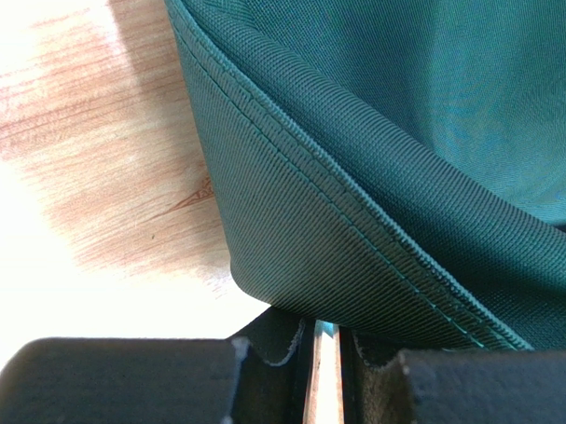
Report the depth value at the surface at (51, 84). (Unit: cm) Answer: 8.9 cm
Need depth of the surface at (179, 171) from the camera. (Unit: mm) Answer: 111 mm
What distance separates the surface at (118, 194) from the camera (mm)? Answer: 107 mm
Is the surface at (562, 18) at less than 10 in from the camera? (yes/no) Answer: yes
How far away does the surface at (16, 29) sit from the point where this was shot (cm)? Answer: 8.2 cm
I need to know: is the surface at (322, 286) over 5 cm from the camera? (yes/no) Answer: yes
